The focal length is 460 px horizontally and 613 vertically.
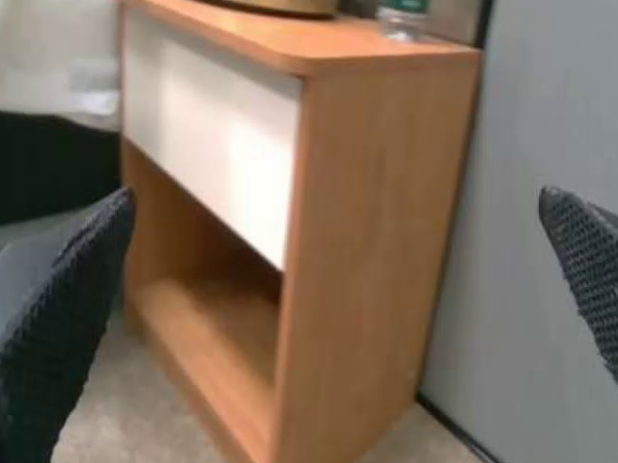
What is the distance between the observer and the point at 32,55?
1.809 feet

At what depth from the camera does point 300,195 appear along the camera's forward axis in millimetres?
420

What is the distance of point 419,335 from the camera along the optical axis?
717 mm

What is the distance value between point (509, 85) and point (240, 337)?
0.475 meters

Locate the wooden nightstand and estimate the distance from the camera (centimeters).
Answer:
(296, 169), 41.8 centimeters

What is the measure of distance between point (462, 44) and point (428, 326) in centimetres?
32.4

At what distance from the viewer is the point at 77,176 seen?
0.656m

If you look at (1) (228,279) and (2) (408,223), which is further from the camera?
(1) (228,279)

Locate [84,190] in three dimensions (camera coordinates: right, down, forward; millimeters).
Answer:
(-339, -46, 675)

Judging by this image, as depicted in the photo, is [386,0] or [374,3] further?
[374,3]

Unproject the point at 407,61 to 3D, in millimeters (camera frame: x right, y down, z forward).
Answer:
(102, -134, 473)

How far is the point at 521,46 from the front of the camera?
1.841 ft

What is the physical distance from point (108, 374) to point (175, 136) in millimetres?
328

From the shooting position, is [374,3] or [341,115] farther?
[374,3]

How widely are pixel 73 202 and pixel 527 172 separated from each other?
63.9 cm

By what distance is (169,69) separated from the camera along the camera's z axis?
542mm

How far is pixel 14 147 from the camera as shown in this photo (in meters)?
0.576

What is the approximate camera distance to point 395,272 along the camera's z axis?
0.594 metres
